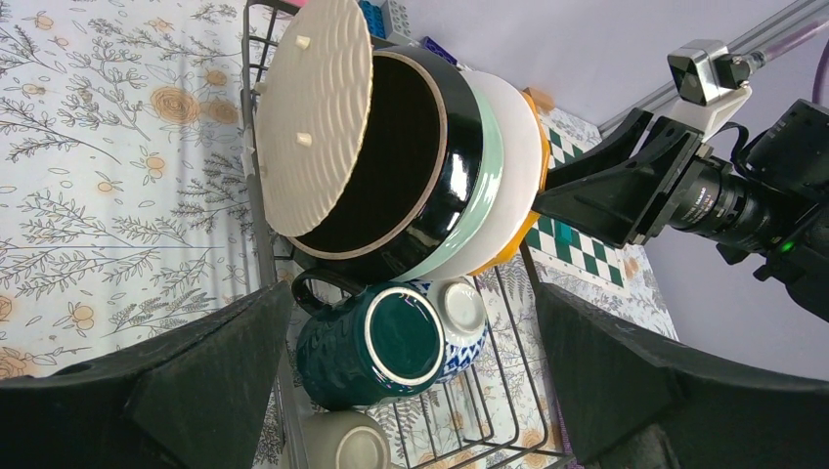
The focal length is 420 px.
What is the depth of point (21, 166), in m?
0.291
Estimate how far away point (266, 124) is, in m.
0.313
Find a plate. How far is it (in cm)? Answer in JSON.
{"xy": [513, 112], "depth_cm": 31.7}
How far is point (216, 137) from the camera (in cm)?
39.0
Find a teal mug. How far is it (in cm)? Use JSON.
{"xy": [370, 344], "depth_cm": 27.6}
